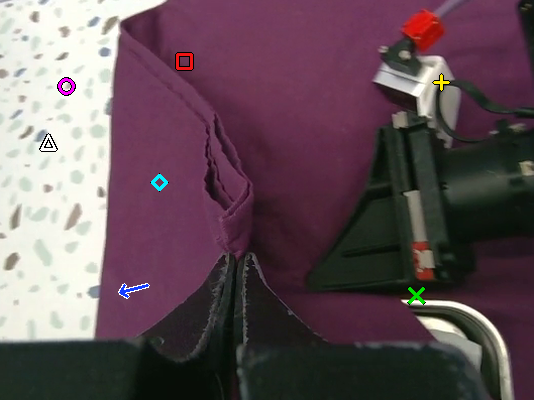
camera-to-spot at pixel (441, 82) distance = 25.4cm
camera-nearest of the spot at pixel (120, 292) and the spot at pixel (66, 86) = the spot at pixel (120, 292)
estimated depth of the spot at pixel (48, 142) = 41.1cm
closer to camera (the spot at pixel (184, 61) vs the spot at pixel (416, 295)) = the spot at pixel (416, 295)
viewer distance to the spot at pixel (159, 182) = 32.9cm
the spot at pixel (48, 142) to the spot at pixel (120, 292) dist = 19.7cm
